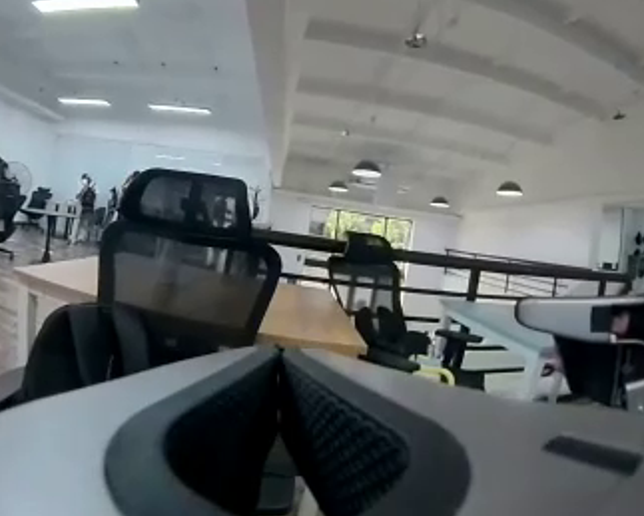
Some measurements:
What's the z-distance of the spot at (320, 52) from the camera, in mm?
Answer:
4004 millimetres
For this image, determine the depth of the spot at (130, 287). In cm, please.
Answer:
76.3 centimetres
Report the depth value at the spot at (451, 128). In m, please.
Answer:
5.946 metres
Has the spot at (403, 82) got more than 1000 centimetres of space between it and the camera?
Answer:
no
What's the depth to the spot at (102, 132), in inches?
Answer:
190.9 inches
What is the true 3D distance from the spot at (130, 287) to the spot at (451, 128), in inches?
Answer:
267.7 inches
